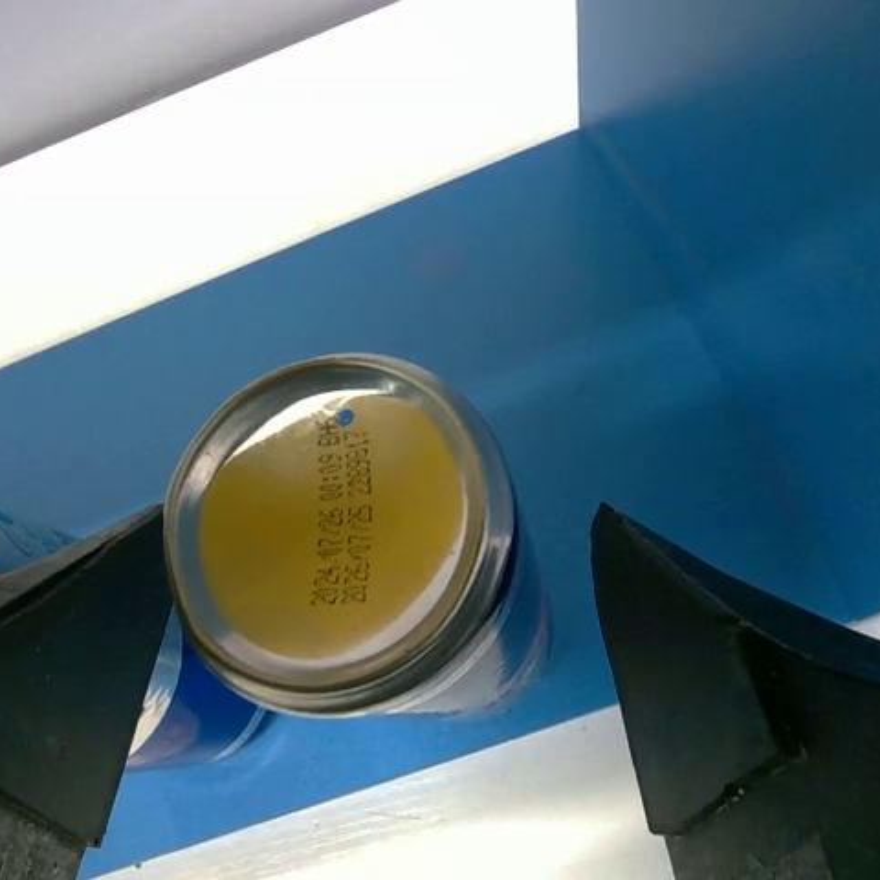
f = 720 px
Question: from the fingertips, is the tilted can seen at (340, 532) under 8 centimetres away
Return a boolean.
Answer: True

